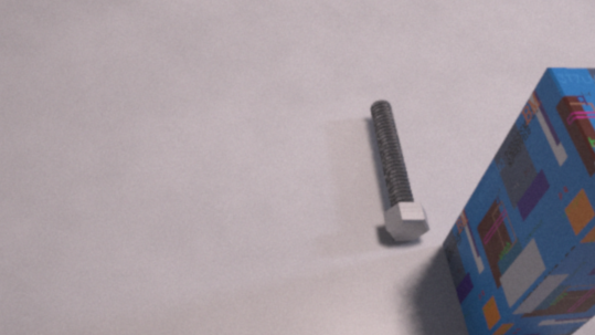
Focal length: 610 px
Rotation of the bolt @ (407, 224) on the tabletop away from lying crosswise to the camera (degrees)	85
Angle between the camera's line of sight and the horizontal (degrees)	53
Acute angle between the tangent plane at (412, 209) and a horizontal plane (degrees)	0
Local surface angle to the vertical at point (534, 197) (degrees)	0
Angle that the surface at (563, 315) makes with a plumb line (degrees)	0
